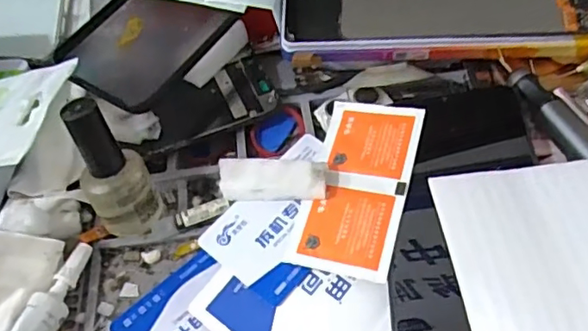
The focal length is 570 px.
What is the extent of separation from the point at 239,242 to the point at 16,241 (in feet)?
0.355

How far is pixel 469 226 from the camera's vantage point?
0.245 m

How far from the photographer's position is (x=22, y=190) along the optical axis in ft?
0.996

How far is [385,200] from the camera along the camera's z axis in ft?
0.917

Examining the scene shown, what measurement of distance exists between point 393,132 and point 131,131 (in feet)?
0.476

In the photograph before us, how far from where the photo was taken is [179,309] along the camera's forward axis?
271 mm

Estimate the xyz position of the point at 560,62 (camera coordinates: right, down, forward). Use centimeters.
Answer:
(15.5, -6.0, 32.9)

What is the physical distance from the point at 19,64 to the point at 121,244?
0.130m

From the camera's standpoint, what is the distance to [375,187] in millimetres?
285

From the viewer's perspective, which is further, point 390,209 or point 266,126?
point 266,126

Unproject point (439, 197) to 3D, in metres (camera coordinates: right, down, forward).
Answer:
(0.066, 0.015, 0.257)

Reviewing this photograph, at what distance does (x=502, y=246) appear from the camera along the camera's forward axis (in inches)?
9.42

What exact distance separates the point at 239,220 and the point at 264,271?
3.1 cm

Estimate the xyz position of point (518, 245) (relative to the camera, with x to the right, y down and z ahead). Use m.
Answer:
(0.095, 0.034, 0.239)

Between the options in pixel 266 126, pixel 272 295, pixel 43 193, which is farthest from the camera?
pixel 266 126

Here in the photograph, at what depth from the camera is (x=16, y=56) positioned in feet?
1.110

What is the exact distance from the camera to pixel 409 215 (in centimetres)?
27.2

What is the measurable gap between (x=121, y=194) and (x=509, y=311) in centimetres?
18.5

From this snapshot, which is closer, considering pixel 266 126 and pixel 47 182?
pixel 47 182

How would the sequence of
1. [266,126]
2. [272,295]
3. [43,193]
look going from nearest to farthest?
1. [272,295]
2. [43,193]
3. [266,126]

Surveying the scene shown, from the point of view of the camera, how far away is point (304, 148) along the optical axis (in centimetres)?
31.0

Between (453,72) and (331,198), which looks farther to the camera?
(453,72)

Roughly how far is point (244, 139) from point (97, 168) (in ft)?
0.289
